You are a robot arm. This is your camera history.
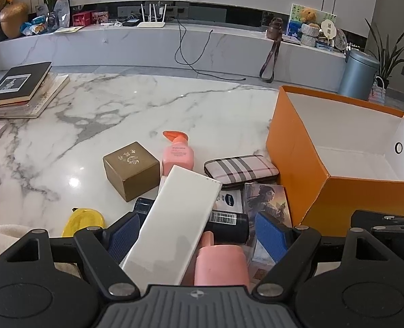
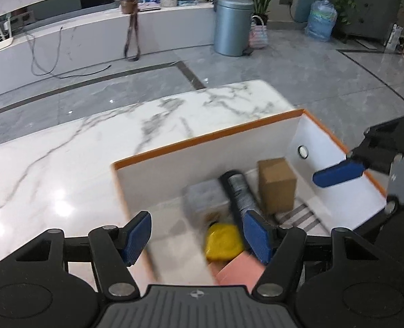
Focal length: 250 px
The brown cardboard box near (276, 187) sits 0.32 m from the camera.
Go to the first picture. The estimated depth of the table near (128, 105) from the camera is 0.51 m.
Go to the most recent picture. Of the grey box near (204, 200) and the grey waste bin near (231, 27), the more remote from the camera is the grey waste bin.
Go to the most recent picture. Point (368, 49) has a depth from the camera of 2.17 m.
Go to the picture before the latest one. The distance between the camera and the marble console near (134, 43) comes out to 1.61 m.
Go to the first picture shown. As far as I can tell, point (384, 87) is 1.52 m from the camera.
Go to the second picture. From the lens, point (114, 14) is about 1.32 m away.
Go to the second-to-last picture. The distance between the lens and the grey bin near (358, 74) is 1.41 m.
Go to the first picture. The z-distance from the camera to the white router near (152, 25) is 1.58 m.
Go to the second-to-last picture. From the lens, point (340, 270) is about 0.06 m away.
